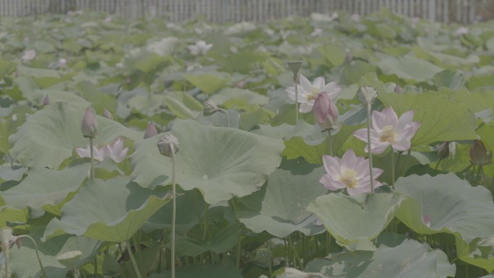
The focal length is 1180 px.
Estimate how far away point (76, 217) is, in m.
3.40
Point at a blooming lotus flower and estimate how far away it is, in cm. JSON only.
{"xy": [389, 131], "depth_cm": 371.1}
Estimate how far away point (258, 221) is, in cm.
349.2
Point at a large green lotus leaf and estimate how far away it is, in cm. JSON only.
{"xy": [209, 160], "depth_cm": 369.3}
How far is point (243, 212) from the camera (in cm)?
353.1
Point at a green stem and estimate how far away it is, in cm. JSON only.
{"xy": [369, 146], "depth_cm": 339.9}
